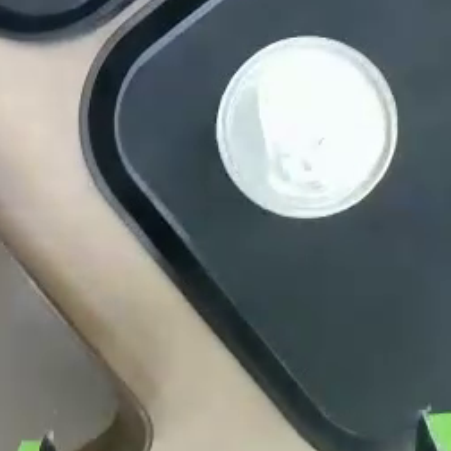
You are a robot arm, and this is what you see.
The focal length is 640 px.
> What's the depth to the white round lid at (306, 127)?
29.3 centimeters.
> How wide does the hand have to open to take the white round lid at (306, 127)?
8.4 centimeters.
